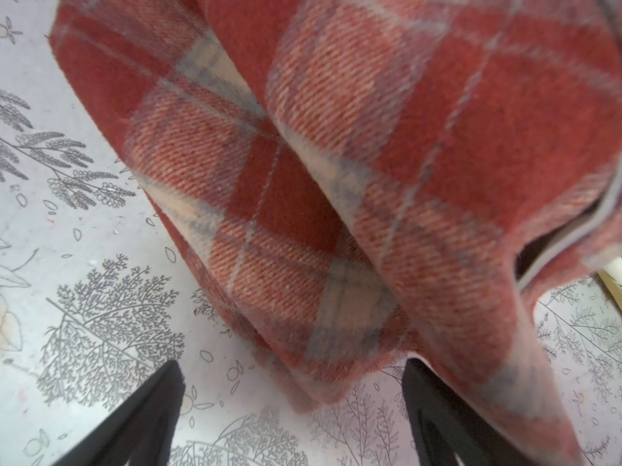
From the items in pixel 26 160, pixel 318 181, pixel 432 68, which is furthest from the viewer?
pixel 26 160

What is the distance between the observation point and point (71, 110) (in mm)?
114

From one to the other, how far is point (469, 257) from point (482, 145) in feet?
0.081

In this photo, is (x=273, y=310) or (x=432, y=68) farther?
(x=273, y=310)

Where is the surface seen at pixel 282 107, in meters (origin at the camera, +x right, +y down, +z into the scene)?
(-0.009, -0.036, 0.080)

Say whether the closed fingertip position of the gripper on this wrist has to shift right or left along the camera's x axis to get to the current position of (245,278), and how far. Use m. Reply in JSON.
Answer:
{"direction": "left", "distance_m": 0.018}

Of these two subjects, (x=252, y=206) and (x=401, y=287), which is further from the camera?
(x=252, y=206)

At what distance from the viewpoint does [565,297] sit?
25.5cm

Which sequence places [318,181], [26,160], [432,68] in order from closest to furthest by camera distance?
[432,68] < [318,181] < [26,160]

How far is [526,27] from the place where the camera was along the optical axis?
6.7 cm

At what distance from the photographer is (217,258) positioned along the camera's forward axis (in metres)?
0.100

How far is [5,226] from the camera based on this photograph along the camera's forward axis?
0.102 metres

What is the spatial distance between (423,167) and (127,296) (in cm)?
13.3

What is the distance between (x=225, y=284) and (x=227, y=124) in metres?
0.060

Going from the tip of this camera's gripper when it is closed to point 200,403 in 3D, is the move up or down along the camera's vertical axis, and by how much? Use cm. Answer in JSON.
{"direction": "down", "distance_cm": 3.1}

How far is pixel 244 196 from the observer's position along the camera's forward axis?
101 mm

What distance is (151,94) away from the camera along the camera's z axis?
98 millimetres

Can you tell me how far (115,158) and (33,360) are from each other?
8.9cm

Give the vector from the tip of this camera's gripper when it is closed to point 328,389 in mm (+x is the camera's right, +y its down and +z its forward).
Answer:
(15, 15, 20)

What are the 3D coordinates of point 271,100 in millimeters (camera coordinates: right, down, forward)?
(-13, -40, 82)

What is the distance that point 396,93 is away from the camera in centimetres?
6.7

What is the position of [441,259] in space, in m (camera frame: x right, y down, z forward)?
(0.032, 0.006, 0.068)

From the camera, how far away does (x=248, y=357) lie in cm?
13.9

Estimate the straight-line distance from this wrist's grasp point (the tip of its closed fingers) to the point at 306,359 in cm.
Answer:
1.6

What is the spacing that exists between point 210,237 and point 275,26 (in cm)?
6.9

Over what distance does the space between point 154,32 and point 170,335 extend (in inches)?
5.07

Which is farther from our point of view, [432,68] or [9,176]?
[9,176]
